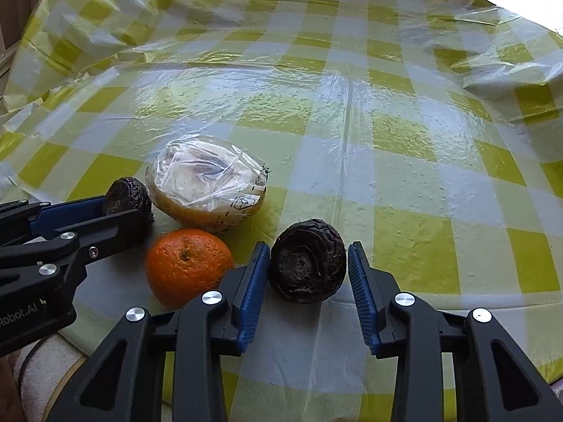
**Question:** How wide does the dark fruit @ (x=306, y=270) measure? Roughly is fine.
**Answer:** 3 cm wide.

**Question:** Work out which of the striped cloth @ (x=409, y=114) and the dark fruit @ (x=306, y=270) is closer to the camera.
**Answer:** The dark fruit is nearer the lens.

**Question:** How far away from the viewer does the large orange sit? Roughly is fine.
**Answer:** About 9 cm.

